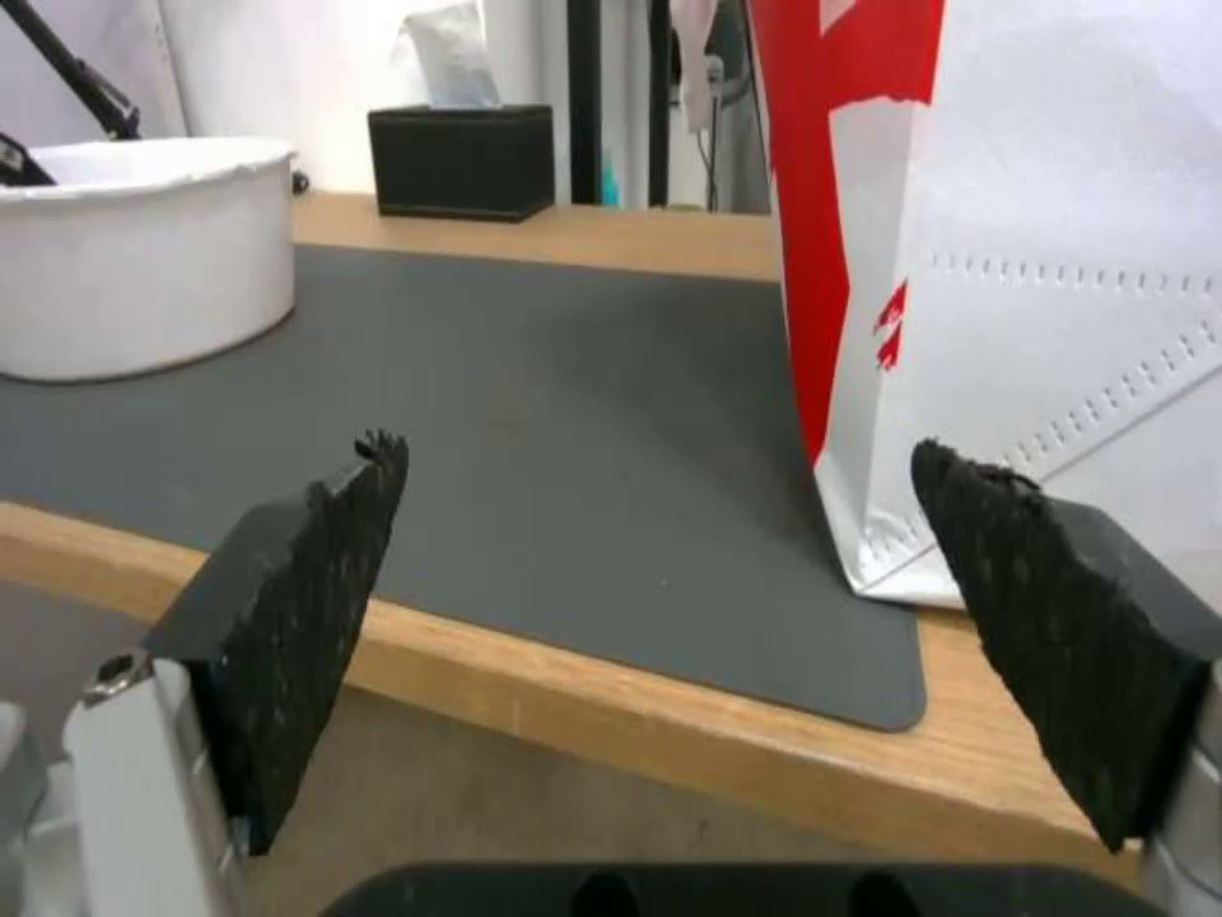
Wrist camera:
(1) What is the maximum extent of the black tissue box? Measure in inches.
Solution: 8.9 in
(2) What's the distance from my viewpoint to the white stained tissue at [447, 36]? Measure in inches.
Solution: 28.4 in
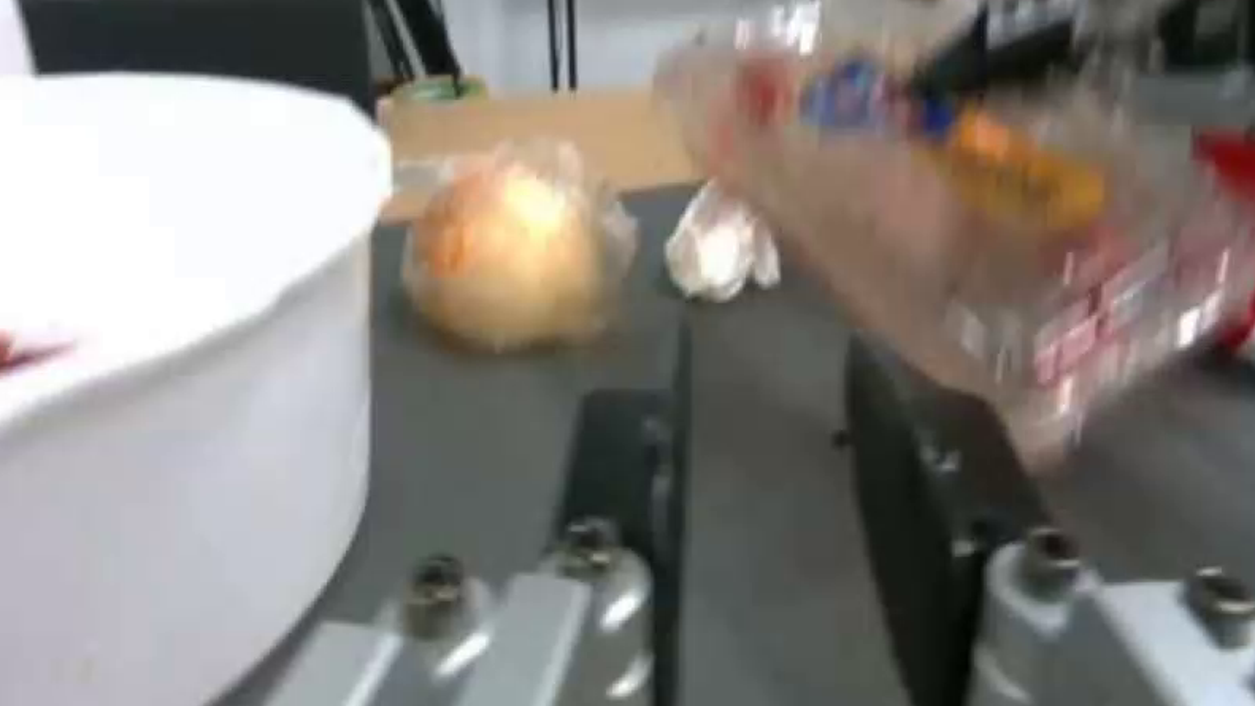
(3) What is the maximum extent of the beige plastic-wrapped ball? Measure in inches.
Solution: 3.8 in
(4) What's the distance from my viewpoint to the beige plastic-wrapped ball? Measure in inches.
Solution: 13.6 in
